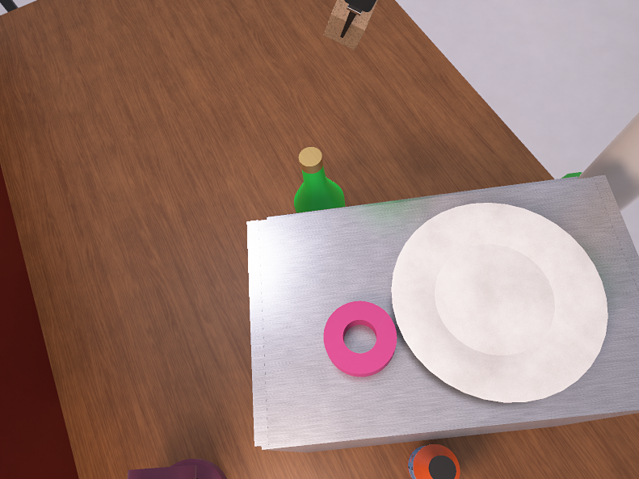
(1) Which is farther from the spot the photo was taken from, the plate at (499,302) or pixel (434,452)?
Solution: Pixel (434,452).
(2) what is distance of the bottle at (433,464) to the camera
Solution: 55.6 cm.
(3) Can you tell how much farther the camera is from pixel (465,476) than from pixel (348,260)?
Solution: 20.3 cm.
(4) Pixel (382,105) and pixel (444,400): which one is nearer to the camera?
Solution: Pixel (444,400).
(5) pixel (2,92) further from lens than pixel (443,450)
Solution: Yes.
